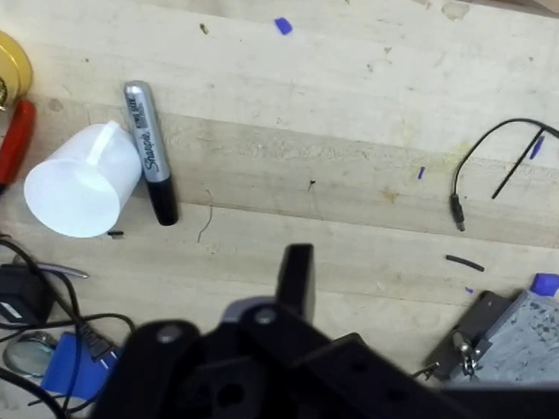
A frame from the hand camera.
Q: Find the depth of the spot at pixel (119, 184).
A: around 46.6 centimeters
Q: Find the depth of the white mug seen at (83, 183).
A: around 45.5 centimeters
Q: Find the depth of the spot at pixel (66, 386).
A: around 64.1 centimeters
